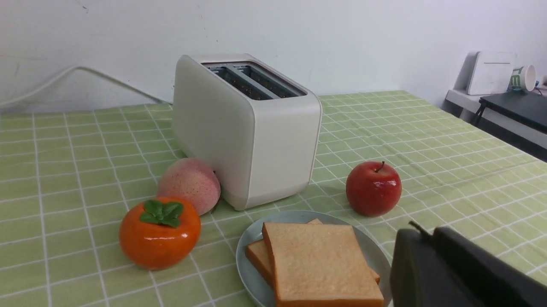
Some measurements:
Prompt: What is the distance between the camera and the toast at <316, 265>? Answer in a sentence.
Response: It's 0.426 m away.

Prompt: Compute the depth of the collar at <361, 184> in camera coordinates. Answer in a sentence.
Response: The camera can't see the collar from here.

